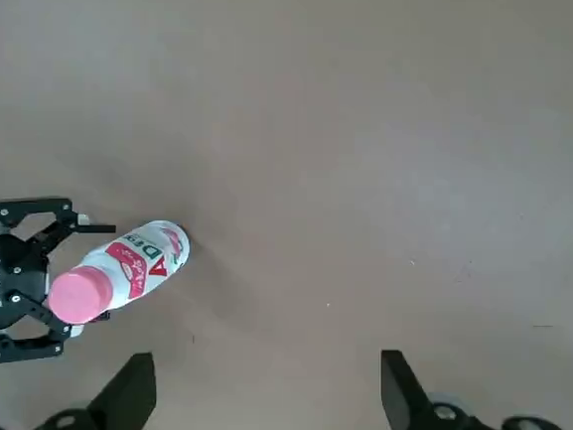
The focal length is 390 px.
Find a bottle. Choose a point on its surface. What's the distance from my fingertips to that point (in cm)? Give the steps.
Where the fingertips would meet: pixel (271, 353), depth ≈ 15.6 cm
Bottle: pixel (137, 260), depth ≈ 32.8 cm
Ahead = object depth - fingertip depth = 32.8 - 15.6 = 17.2 cm
Right of the fingertips ≈ -12.4 cm
Down from the fingertips ≈ -1.9 cm
Distance = √(ahead² + right² + down²) = √(17.2² + (-12.4)² + (-1.9)²) = 21.3 cm
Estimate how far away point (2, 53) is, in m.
0.442
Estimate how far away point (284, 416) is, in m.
0.499
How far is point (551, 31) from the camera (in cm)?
43.6
